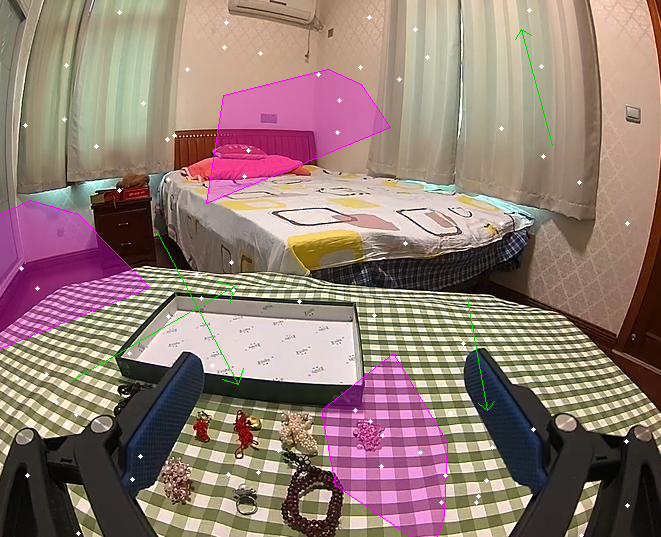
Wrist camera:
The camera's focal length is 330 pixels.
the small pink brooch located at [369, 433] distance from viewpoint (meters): 0.32
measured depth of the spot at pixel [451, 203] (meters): 1.52
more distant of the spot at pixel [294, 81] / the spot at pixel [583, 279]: spot at pixel [294, 81]
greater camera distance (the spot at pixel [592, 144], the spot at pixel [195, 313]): spot at pixel [592, 144]
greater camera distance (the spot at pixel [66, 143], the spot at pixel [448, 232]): spot at pixel [66, 143]
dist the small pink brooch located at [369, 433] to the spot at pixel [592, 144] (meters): 1.67
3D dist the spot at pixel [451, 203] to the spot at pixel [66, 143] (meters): 2.62
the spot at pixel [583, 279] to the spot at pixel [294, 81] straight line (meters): 2.89
